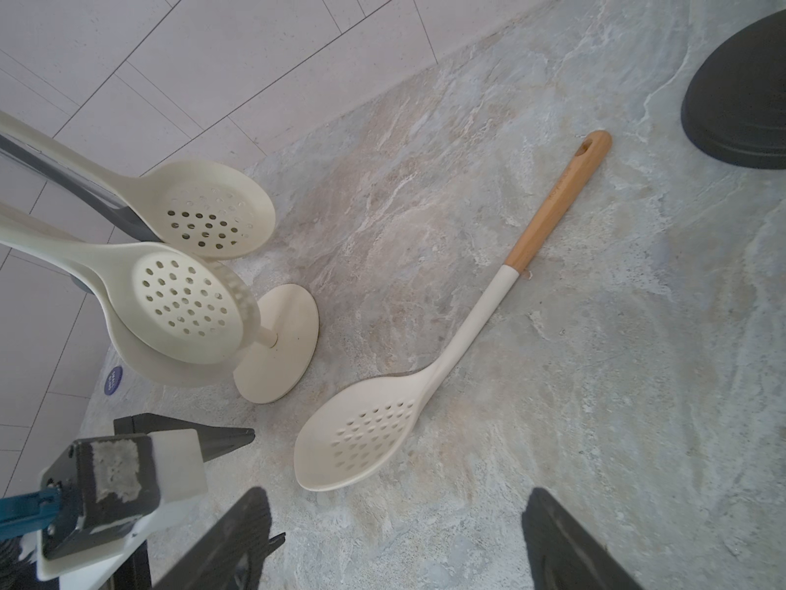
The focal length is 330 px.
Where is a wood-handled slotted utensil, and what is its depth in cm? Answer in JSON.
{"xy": [354, 433], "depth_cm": 29.1}
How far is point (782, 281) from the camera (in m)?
0.196
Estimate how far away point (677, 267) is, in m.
0.225
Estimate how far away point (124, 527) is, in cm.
14.2
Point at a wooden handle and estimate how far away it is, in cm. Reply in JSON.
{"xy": [590, 154], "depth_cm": 26.7}
